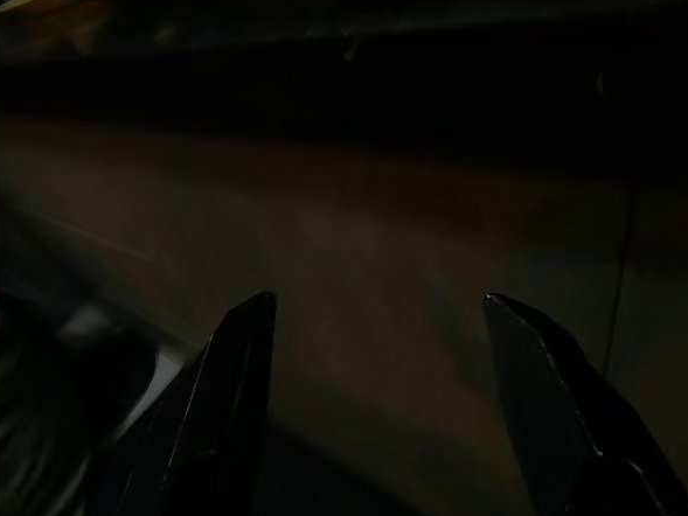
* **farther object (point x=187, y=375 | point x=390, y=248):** Point x=390, y=248.
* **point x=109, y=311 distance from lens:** 91.7cm.
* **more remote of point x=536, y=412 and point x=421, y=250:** Point x=421, y=250.
